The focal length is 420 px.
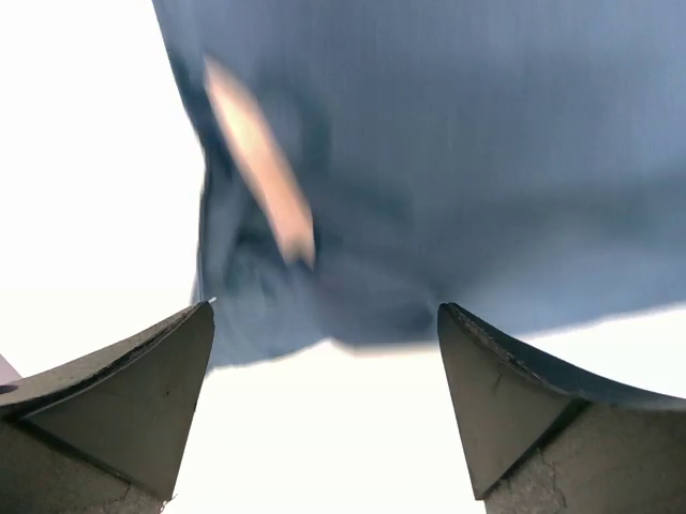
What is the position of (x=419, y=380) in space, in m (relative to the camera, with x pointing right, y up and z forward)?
(0.058, -0.088, 0.310)

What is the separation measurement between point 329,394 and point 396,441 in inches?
2.90

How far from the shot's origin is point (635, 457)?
0.171ft

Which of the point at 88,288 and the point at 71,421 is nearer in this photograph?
the point at 71,421

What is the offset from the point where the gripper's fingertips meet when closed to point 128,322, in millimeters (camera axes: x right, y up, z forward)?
(-131, -22, 118)

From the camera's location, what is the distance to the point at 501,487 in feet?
0.301

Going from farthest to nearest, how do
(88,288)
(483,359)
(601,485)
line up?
(88,288), (483,359), (601,485)

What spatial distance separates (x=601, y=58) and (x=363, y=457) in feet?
0.998

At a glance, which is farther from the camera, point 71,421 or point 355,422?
point 355,422

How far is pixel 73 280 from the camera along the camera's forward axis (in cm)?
25.3

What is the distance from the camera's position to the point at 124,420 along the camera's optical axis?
0.089m

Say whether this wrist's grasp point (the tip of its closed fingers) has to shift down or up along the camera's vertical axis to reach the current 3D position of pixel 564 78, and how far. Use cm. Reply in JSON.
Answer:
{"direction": "up", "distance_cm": 9.1}

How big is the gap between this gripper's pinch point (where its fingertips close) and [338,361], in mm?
155

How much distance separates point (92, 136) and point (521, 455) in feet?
0.801

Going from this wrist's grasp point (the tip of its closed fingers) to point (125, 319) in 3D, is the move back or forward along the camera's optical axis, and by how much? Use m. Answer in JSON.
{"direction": "forward", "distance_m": 0.117}

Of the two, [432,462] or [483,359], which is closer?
[483,359]

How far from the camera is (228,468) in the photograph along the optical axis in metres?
0.326

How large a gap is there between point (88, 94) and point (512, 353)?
23.5cm

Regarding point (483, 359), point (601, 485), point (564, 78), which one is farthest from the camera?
point (564, 78)

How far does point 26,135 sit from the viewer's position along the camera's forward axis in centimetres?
22.0

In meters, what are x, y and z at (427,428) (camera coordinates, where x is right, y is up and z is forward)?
(0.068, -0.131, 0.330)

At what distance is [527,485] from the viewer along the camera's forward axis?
7.9 cm

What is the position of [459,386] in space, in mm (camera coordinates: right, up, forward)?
(35, -36, 123)

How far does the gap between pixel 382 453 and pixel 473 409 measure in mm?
252

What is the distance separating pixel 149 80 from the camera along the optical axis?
0.710 feet

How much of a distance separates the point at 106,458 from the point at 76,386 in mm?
16

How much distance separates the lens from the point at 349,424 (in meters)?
0.319
